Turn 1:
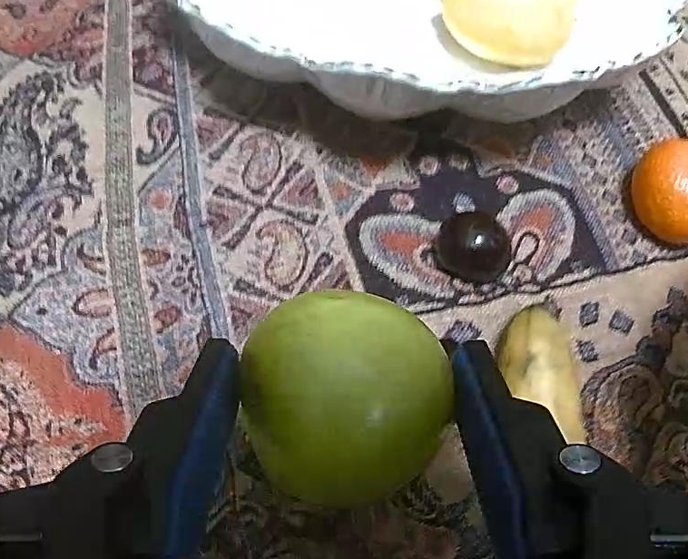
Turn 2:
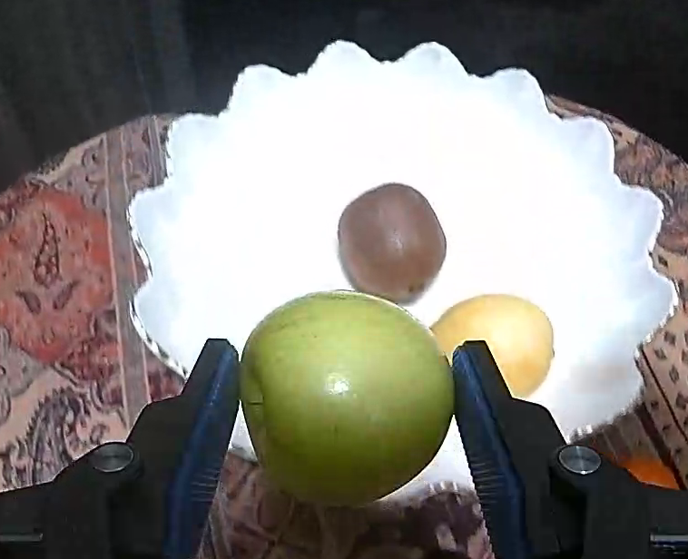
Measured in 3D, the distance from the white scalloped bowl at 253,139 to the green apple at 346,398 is 0.261 m.
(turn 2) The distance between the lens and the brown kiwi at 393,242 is 0.289 m.
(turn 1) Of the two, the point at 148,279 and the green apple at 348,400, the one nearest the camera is the green apple at 348,400.
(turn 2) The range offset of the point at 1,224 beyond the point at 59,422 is 0.073 m.
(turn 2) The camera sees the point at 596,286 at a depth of 0.299 m.
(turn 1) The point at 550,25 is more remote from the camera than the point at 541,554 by 0.141 m.
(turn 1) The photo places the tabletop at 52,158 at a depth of 0.221 m.
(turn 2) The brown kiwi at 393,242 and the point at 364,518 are 0.142 m apart.
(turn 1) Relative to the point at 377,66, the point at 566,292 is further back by 0.051 m.
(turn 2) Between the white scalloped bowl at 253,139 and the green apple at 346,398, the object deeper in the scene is the white scalloped bowl.
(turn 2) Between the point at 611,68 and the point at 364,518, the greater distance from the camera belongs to the point at 611,68.
